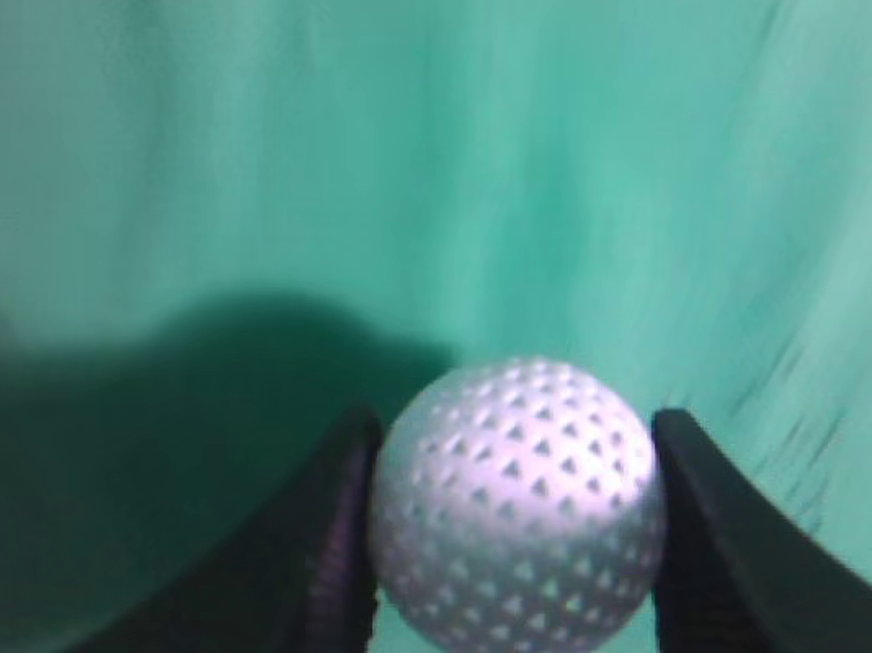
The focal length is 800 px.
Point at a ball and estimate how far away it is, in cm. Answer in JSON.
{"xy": [520, 513], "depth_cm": 9.1}
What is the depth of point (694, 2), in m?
0.159
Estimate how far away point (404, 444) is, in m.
0.101
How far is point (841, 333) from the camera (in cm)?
17.7
